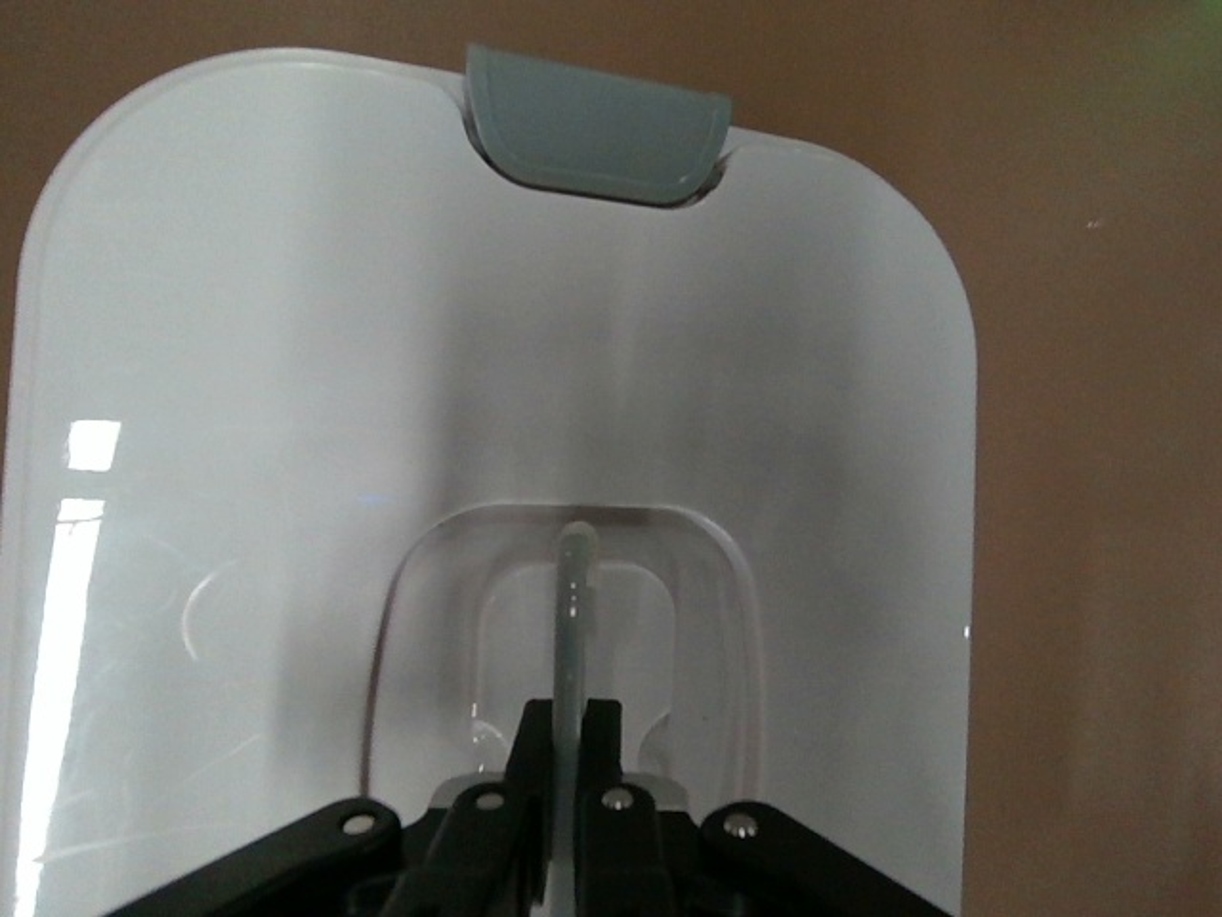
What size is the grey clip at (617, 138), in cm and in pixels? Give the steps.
True size ≈ 6.1 cm
Edges: (470, 109), (717, 159)
Size in the image = sqrt((717 - 470)^2 + (159 - 109)^2) = 252 px
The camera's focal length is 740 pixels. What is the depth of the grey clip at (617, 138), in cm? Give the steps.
Distance = focal length * true size / size in the image = 740 * 6.1 / 252 = 17.9 cm
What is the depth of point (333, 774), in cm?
17.1
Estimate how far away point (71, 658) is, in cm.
14.8
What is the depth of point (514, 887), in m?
0.109
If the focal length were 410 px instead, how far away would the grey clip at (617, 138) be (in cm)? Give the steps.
Distance = focal length * true size / size in the image = 410 * 6.1 / 252 = 9.9 cm
